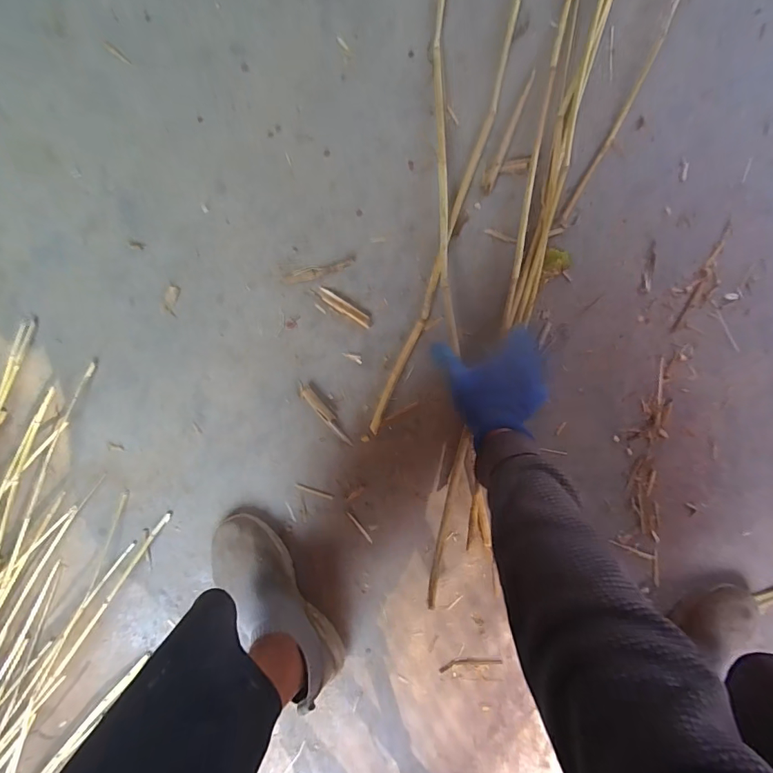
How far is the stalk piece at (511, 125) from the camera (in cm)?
57.3
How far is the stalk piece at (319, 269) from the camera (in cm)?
58.5
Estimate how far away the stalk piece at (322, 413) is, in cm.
59.9
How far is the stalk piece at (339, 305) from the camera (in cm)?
59.6
